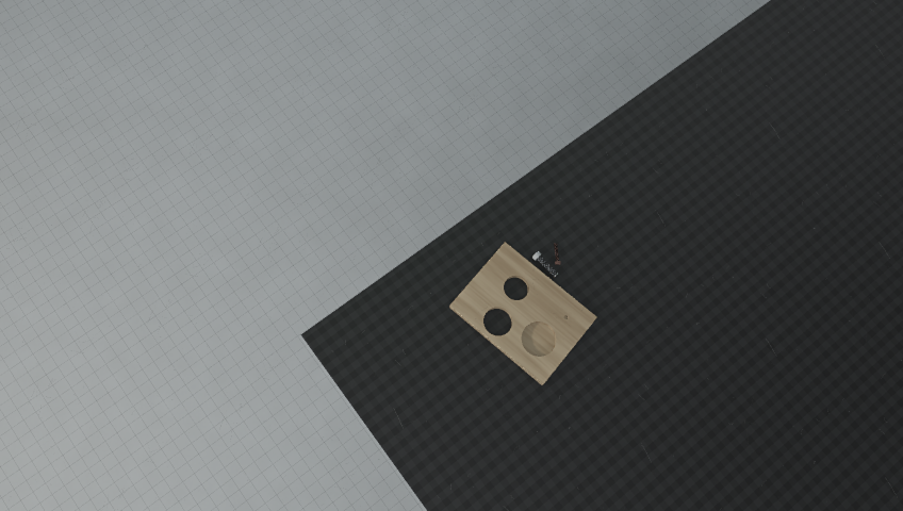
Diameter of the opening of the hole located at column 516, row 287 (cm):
3.4 cm
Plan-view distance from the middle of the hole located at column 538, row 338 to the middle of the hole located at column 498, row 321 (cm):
5.8 cm
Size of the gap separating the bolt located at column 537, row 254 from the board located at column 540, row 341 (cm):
0.6 cm
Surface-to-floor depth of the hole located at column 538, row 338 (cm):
0.9 cm
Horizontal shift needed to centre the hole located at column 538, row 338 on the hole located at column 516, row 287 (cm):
7.4 cm
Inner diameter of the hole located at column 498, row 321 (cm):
3.9 cm
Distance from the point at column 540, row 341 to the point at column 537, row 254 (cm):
11.6 cm
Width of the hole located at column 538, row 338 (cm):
4.6 cm
